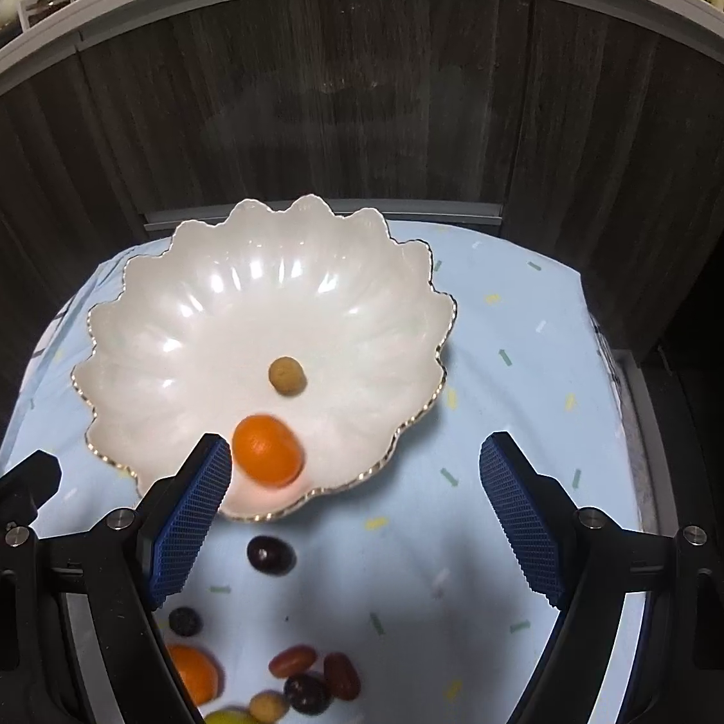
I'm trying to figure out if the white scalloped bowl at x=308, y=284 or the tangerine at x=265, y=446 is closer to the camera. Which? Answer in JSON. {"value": "tangerine"}
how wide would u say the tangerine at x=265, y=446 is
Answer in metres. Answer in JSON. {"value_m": 0.049}
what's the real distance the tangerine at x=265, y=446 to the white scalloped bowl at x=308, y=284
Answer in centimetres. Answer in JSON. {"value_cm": 17.0}
